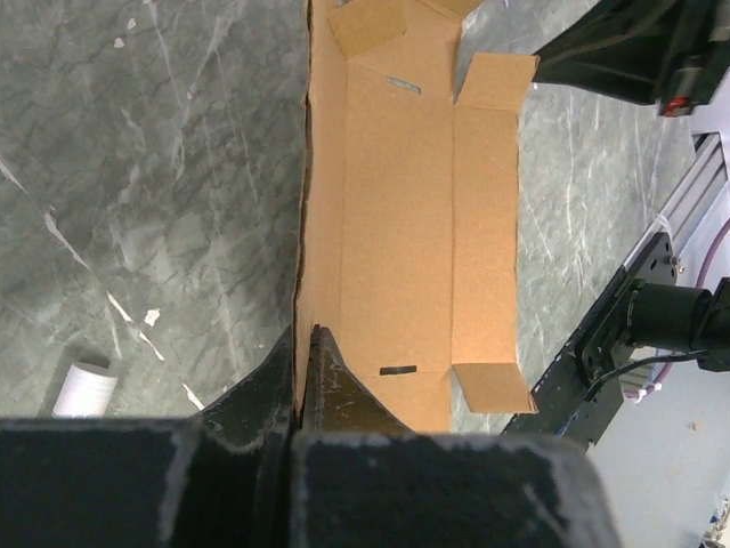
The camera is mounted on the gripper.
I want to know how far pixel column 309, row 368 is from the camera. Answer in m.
0.107 m.
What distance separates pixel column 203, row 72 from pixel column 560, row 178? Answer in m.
0.313 m.
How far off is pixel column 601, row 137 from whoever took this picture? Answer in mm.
465 mm.
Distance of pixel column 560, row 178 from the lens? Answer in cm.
42.8 cm.
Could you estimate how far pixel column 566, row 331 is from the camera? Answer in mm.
454 mm.
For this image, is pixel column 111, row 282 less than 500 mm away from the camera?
Yes.
